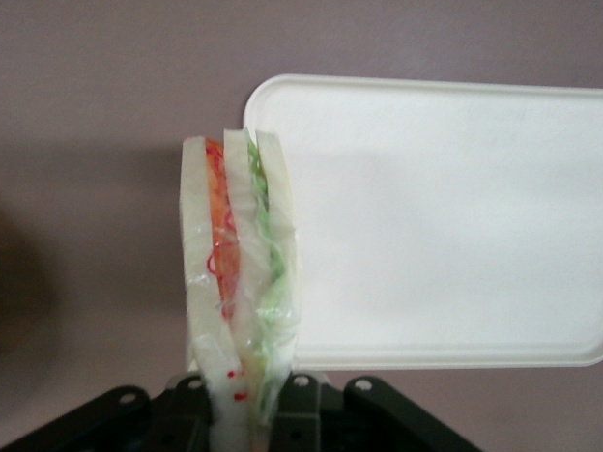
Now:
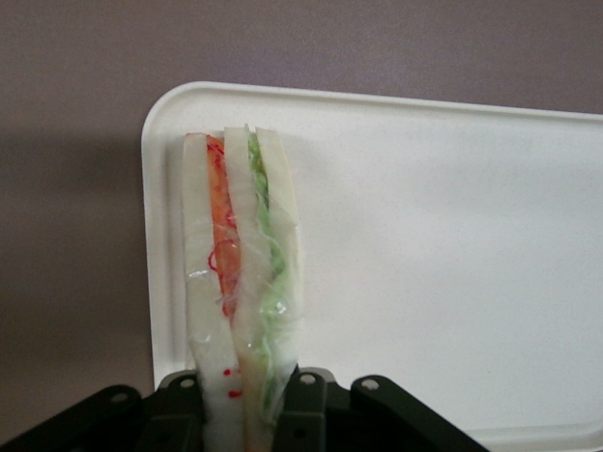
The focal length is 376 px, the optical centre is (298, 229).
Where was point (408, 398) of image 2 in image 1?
on the gripper
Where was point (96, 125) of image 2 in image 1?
[210, 108]
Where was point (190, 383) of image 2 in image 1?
on the gripper
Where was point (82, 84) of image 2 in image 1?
[203, 81]
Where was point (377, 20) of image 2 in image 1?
[405, 26]
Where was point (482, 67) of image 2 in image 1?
[485, 56]
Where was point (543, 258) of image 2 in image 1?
[538, 203]
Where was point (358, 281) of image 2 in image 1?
[392, 220]
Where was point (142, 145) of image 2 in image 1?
[241, 121]
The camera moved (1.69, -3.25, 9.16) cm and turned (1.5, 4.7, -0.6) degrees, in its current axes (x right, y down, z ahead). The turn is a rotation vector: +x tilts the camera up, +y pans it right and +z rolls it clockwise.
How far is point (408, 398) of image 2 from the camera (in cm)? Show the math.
In image 1: it moves with the camera, so can't triangulate
Estimated depth ≈ 10.7 cm
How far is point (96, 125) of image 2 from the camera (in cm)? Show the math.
In image 1: (210, 108)
Lens distortion: small
Without the rotation = (210, 108) rotated by (-1.5, -4.7, 0.6) degrees = (179, 115)
Disparity in x = 179 − 96 = 83 px
Pixels from centre = 179 − 298 = -119 px
Depth = (focal length × move right − pixels from centre × move ahead) ÷ disparity = (376 × 1.69 − (-119) × 9.16) ÷ 83 = (635.44 − (-1090.04)) ÷ 83 = 1725.48 ÷ 83 = 20.8 cm
